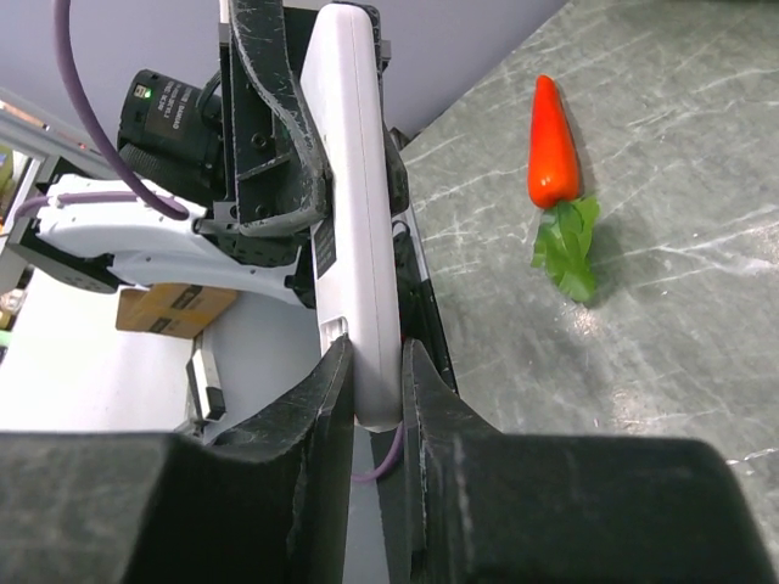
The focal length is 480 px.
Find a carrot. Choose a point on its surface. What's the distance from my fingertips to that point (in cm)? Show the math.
Where the fingertips would meet: at (381, 348), depth ~ 14.9 cm
Carrot: at (553, 170), depth ~ 43.4 cm
Ahead = object depth - fingertip depth = 43.4 - 14.9 = 28.5 cm
Right of the fingertips ~ 14.6 cm
Down from the fingertips ~ -12.6 cm
Straight-line distance = sqrt(ahead**2 + right**2 + down**2) = sqrt(28.5**2 + 14.6**2 + (-12.6)**2) = 34.4 cm
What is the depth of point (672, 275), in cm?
36.7
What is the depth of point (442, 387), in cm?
10.2
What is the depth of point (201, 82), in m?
0.60
